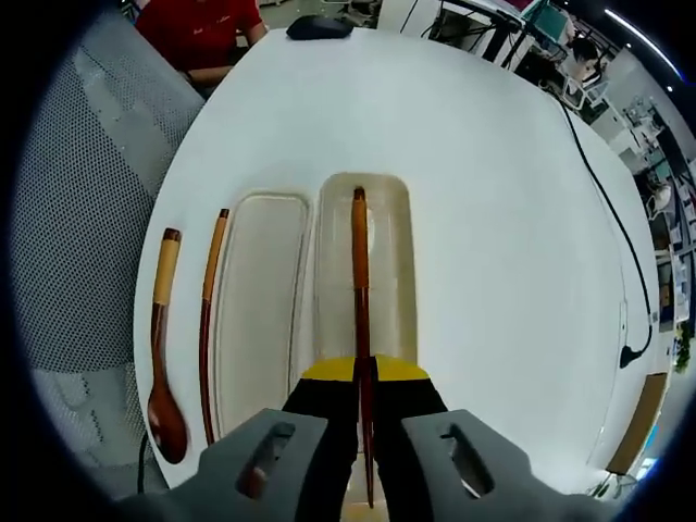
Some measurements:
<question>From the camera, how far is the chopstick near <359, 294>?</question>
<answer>12.8 cm</answer>
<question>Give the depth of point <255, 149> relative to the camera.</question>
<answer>15.8 cm</answer>
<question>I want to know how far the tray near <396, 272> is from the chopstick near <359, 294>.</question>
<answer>2.5 cm</answer>
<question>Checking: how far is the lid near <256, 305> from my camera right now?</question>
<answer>12.8 cm</answer>
